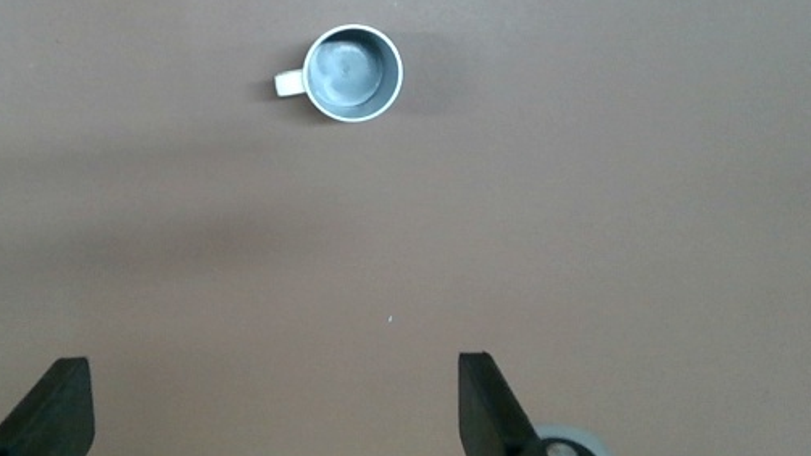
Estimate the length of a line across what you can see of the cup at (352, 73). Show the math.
Real size ≈ 9.5 cm
Opposite edges: (316, 106), (390, 40)
Size in pixels = √((390 - 316)² + (106 - 40)²) = 99 px
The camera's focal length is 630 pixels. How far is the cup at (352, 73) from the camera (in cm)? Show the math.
Distance from the camera = focal length × real size / size in pixels = 630 × 9.5 / 99 = 60.5 cm
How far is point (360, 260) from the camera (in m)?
0.644
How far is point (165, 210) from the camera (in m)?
0.632
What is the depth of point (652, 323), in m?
0.658
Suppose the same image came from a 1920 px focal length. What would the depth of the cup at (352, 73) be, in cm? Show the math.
Distance from the camera = focal length × real size / size in pixels = 1920 × 9.5 / 99 = 184.2 cm
